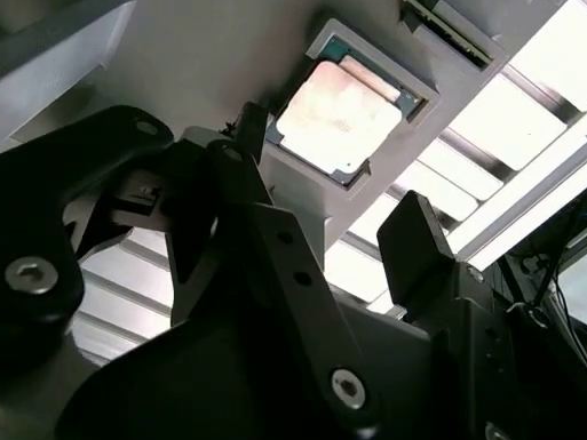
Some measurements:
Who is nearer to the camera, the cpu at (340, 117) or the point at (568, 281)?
The cpu at (340, 117)
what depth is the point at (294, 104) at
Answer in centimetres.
Roughly 18.7 cm
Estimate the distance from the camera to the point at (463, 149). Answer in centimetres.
Roughly 22.2 cm
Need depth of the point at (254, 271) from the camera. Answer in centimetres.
Roughly 8.2 cm
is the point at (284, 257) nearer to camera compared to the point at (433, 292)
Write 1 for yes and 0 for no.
1
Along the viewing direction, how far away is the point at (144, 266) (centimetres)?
Roughly 28.0 cm
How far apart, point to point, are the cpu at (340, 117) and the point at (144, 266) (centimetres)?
Roughly 16.0 cm
